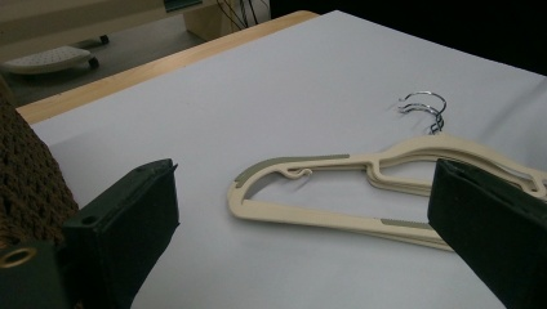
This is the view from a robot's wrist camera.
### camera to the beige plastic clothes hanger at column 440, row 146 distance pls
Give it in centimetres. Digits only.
30.3

